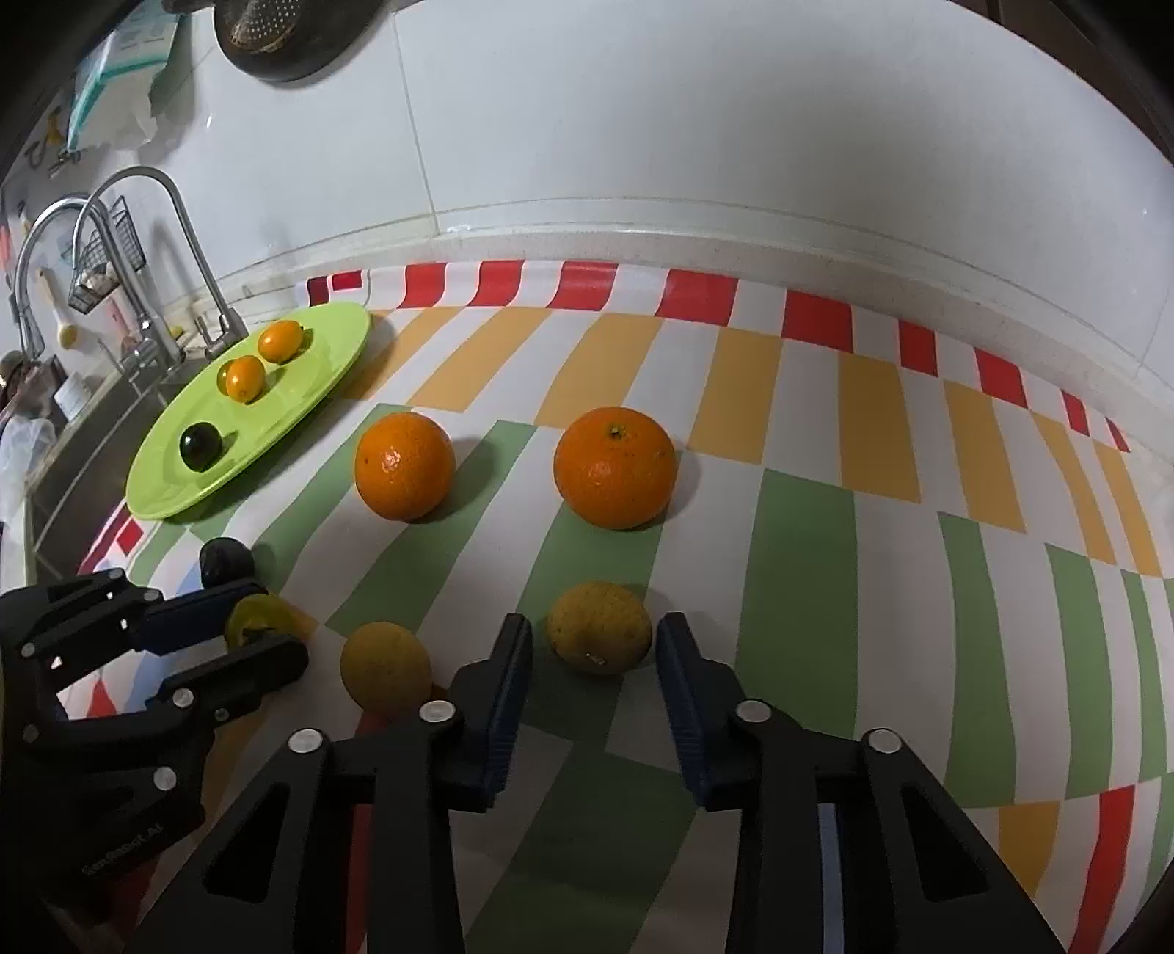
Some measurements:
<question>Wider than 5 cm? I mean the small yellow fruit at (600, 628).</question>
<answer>Nope</answer>
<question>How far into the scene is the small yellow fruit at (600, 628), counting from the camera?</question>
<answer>0.109 m</answer>
